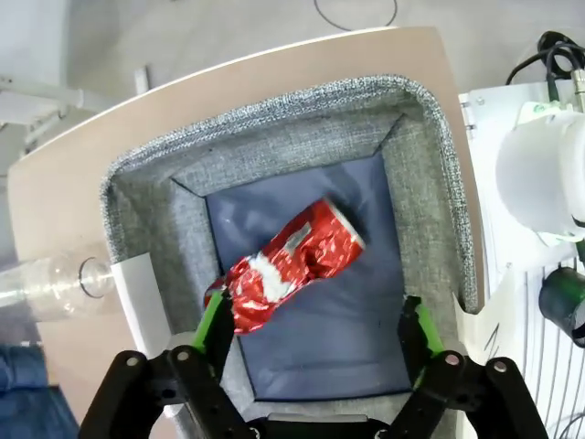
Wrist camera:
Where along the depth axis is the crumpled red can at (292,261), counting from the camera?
The depth is 9.3 in.

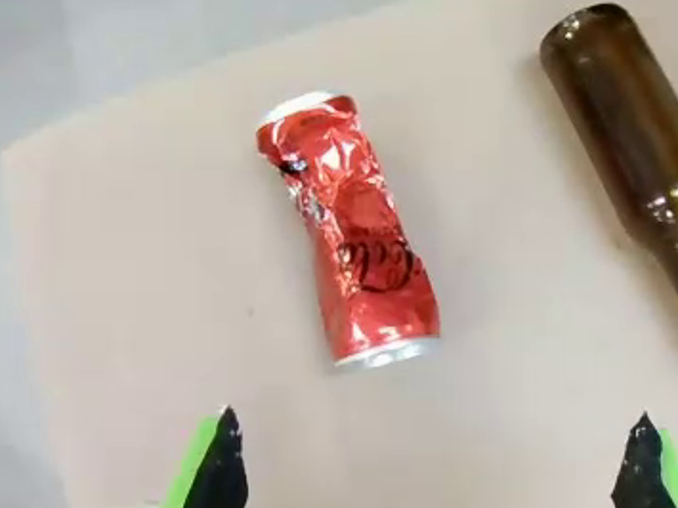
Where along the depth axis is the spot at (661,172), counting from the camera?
The depth is 11.8 in.

